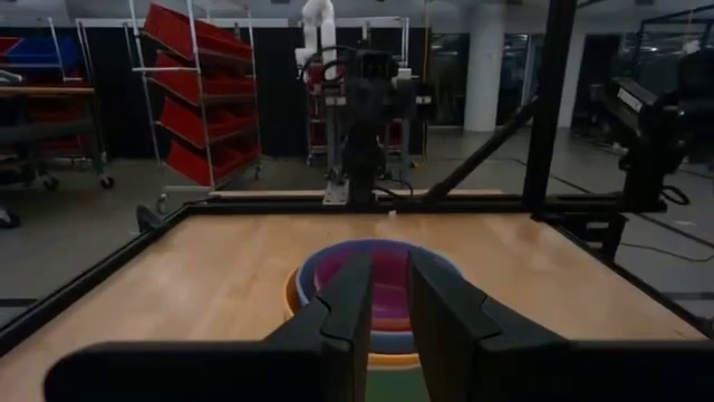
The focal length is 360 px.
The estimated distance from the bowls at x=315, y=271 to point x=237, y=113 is 380 centimetres.
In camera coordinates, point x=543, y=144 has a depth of 71 centimetres.
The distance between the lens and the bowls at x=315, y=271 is 33 centimetres.
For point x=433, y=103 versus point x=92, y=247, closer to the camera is point x=433, y=103.
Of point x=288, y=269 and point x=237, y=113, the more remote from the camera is point x=237, y=113.
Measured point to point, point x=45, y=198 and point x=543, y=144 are 429 centimetres apart.
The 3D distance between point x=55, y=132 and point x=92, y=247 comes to 167 centimetres.
